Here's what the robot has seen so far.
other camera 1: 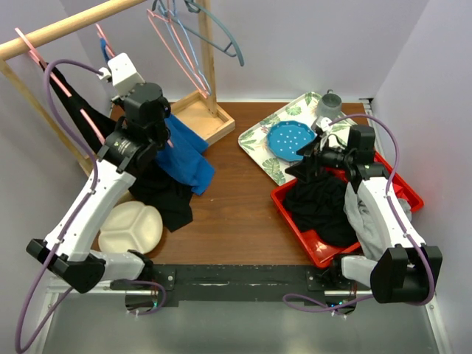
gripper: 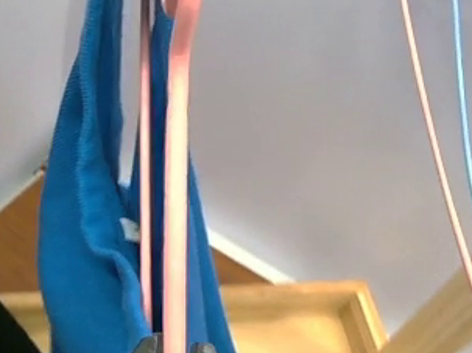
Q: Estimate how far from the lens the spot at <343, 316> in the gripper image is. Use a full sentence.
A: Looking through the camera, the spot at <343, 316> in the gripper image is about 670 millimeters away.
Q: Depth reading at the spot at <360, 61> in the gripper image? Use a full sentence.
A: The spot at <360, 61> in the gripper image has a depth from the camera of 556 millimeters.
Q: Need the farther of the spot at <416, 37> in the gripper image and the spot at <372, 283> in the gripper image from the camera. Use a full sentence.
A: Out of the spot at <416, 37> in the gripper image and the spot at <372, 283> in the gripper image, the one further from the camera is the spot at <372, 283> in the gripper image.
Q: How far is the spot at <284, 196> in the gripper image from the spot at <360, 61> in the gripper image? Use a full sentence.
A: The spot at <284, 196> in the gripper image and the spot at <360, 61> in the gripper image sit about 182 millimeters from each other.
